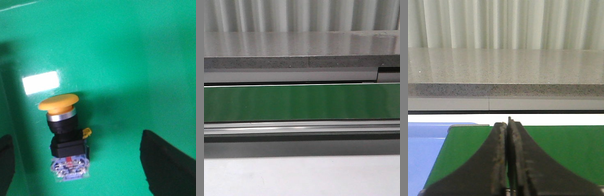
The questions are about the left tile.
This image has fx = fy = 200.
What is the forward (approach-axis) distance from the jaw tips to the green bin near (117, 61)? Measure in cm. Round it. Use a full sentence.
Depth-wise, along the approach, the green bin near (117, 61) lies in front of the fingers by 10 cm.
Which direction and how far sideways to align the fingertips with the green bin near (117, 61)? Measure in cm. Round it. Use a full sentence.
Measured left/right from the fingertips, the green bin near (117, 61) sits 4 cm right.
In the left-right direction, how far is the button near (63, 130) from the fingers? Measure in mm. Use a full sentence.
Measured sideways from the fingers, the position of the button near (63, 130) is 14 mm left.
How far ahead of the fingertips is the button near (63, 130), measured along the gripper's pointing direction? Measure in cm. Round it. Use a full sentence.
The gripper's remaining advance to be level with the button near (63, 130) is 6 cm.
